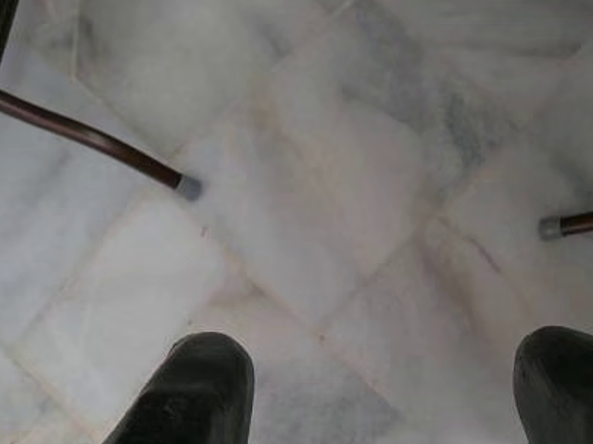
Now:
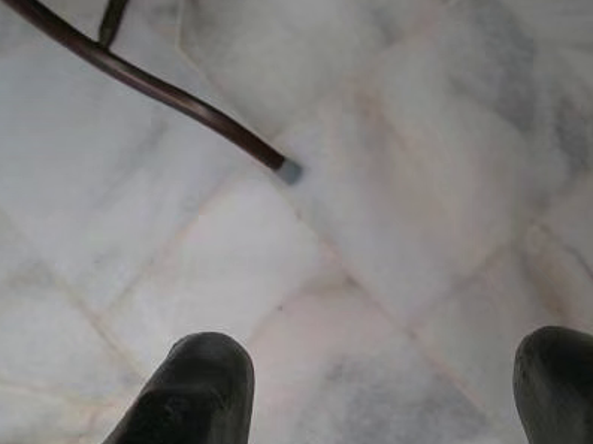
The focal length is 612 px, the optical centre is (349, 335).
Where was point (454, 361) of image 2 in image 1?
[364, 358]
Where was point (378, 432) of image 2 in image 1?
[294, 435]
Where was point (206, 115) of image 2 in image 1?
[101, 143]
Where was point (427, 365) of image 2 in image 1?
[338, 364]
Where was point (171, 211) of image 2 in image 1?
[76, 237]
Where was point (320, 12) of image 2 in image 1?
[211, 33]
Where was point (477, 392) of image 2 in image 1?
[388, 386]
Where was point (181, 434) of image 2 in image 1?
on the gripper
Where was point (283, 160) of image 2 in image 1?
[180, 179]
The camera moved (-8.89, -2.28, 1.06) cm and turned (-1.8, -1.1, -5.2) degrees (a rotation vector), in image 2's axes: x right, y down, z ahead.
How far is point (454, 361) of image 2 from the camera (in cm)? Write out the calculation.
Same point in image 1: (364, 358)
Lens distortion: small
Without the rotation = (364, 358) rotated by (1.8, 1.1, 5.2) degrees = (374, 341)
Disparity in x = 374 − 454 = -80 px
Pixels from centre = 374 − 349 = 25 px
Depth = (focal length × move right − pixels from centre × move ahead) ÷ disparity = (612 × (-8.89) − 25 × 1.06) ÷ (-80) = (-5440.68 − 26.5) ÷ (-80) = -5467.18 ÷ (-80) = 68.3 cm
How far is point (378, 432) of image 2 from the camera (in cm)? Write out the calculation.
Same point in image 1: (294, 435)
Lens distortion: small
Without the rotation = (294, 435) rotated by (1.8, 1.1, 5.2) degrees = (298, 410)
Disparity in x = 298 − 378 = -80 px
Pixels from centre = 298 − 349 = -51 px
Depth = (focal length × move right − pixels from centre × move ahead) ÷ disparity = (612 × (-8.89) − (-51) × 1.06) ÷ (-80) = (-5440.68 − (-54.06)) ÷ (-80) = -5386.62 ÷ (-80) = 67.3 cm
